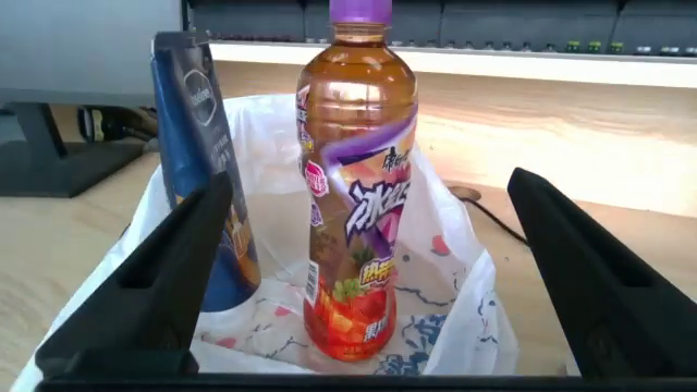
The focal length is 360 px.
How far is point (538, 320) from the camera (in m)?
0.274
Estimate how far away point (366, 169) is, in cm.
17.3
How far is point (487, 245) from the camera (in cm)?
36.4
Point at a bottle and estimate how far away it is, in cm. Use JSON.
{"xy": [356, 85], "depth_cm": 16.3}
